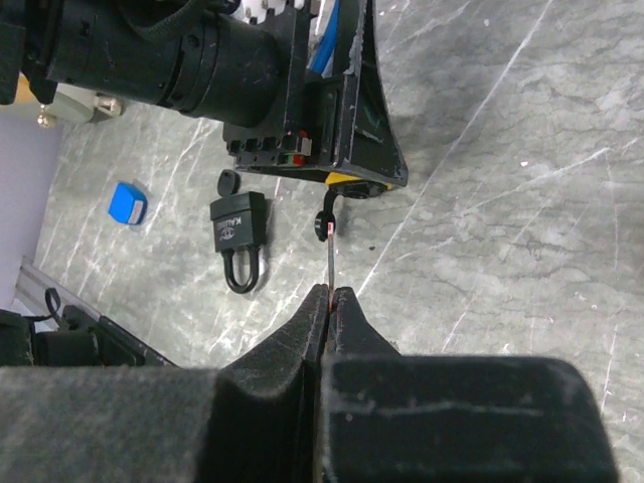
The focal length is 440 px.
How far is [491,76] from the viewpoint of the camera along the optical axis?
0.951ft

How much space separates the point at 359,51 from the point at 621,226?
0.175m

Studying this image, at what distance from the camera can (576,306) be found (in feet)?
0.795

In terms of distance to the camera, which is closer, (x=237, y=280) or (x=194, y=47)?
(x=194, y=47)

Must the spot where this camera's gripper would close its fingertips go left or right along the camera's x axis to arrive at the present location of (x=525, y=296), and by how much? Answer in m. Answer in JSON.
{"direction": "right", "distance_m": 0.121}

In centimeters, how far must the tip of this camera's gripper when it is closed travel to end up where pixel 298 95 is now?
13.7

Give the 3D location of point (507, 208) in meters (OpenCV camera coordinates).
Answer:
(0.120, -0.021, 0.273)

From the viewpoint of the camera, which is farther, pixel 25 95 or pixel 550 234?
pixel 25 95

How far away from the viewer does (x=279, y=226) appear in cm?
39.8

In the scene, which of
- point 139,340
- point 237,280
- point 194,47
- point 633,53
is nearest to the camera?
point 194,47

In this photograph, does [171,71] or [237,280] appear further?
[237,280]

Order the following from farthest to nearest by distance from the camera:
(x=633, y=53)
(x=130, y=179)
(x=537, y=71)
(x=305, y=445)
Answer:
(x=130, y=179) → (x=537, y=71) → (x=633, y=53) → (x=305, y=445)

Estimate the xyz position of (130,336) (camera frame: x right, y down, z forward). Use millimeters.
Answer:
(-224, 111, 527)

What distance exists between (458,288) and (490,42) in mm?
171

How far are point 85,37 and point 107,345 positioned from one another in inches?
17.20

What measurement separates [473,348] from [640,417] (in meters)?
0.094

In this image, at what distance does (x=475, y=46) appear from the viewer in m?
0.299

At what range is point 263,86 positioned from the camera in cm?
24.0

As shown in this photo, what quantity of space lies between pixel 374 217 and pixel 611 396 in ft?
0.624

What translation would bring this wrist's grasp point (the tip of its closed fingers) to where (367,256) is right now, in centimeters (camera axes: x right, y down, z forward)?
(3.1, -0.7, 18.6)

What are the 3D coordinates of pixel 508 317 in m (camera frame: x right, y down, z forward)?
(0.117, 0.047, 0.265)

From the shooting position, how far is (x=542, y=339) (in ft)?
0.824

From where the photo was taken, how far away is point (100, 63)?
0.651 feet

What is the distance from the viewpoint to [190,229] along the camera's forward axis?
48.1 cm

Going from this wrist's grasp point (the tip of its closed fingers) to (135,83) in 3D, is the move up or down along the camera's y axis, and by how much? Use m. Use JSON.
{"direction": "up", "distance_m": 0.093}

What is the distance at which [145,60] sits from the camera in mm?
206

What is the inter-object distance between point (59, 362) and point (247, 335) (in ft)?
0.826
